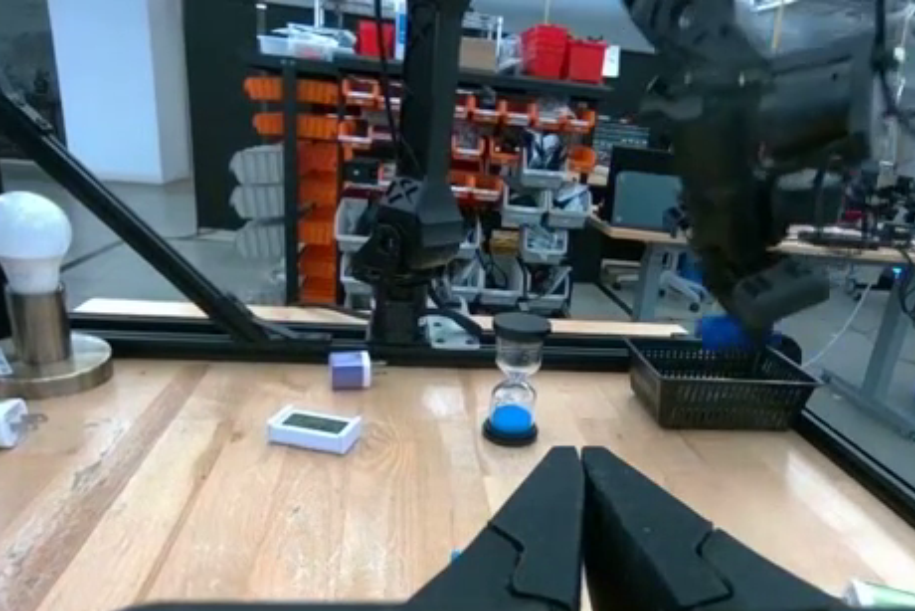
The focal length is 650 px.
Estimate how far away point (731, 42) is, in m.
0.403
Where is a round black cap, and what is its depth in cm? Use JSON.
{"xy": [518, 327], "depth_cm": 48.9}
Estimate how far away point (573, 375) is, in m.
0.678
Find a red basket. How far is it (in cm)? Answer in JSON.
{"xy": [544, 40], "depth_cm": 206.7}
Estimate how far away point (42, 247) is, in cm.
48.9
